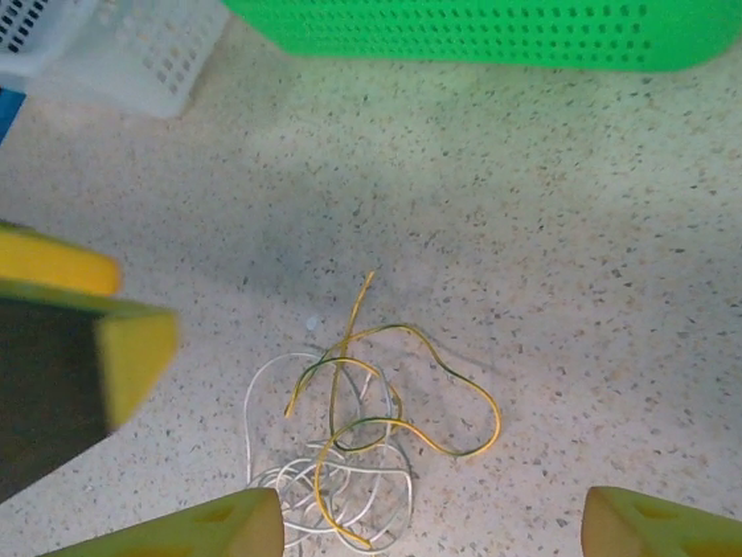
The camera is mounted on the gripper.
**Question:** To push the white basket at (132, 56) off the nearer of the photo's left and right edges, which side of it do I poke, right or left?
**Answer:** right

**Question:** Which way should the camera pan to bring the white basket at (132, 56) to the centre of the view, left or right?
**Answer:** left

